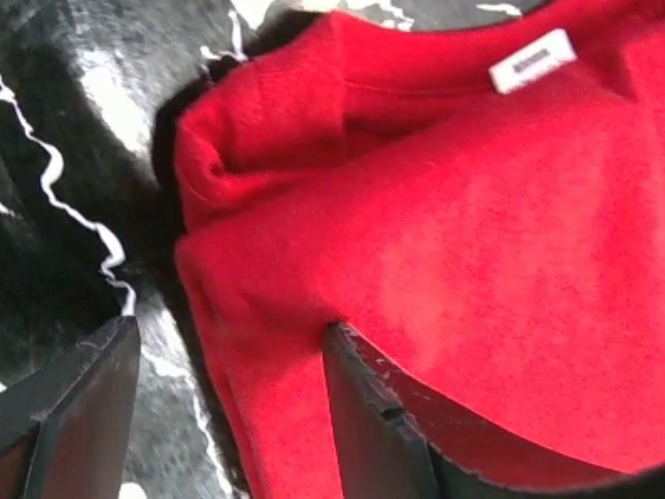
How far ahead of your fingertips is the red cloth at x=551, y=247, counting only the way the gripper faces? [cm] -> 2.4
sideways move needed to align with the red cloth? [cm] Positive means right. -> +7.9
